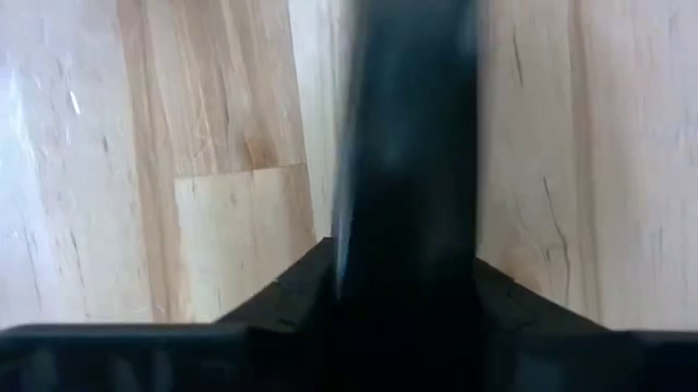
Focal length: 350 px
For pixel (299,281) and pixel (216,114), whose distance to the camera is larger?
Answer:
pixel (216,114)
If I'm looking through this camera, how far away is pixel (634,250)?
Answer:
120 mm
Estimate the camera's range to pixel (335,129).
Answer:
115 mm
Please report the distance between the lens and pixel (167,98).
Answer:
112 mm
